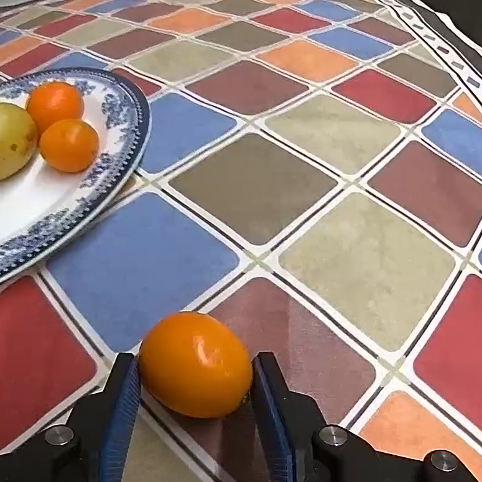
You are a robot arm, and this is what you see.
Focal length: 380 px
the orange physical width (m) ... 0.036
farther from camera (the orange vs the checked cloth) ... checked cloth
